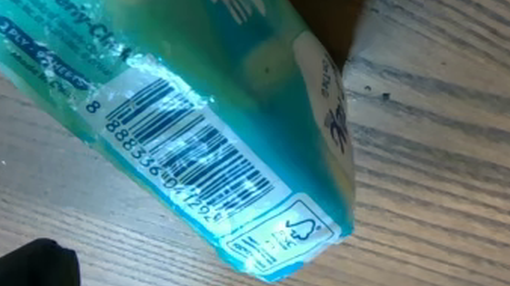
gap fingertips the white barcode label at pixel [147, 115] - 4.5 centimetres.
